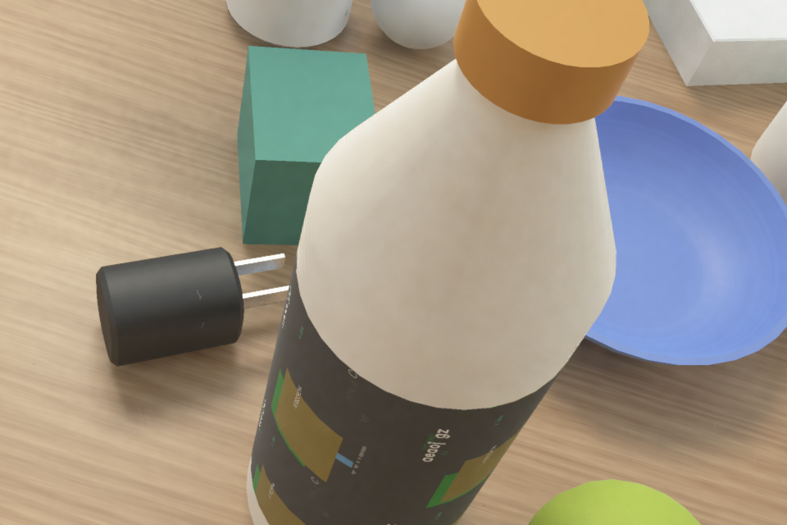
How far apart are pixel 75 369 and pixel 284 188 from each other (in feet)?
0.294

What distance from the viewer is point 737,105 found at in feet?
1.552

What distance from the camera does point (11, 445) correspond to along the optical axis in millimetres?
311

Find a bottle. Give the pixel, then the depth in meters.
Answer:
(445, 271), 0.189 meters

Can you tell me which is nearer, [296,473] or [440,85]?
[440,85]

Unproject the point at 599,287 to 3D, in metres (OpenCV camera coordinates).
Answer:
(0.041, 0.005, 0.206)

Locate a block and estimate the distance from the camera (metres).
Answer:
(293, 132), 0.344 metres

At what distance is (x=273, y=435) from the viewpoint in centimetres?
26.7

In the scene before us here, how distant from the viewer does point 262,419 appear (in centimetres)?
27.9

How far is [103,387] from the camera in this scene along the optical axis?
0.328 meters

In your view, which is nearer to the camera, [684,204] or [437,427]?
[437,427]

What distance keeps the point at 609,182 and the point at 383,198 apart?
246 mm

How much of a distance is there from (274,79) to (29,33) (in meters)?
0.119

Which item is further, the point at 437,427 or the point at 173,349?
the point at 173,349

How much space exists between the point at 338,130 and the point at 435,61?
0.114 metres

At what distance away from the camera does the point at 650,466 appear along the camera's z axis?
0.353 meters

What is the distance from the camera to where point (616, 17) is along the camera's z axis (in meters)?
0.168

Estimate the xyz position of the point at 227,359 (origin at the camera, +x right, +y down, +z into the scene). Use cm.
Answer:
(-5.5, 3.2, 34.3)

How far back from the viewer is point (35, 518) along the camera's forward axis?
0.300m
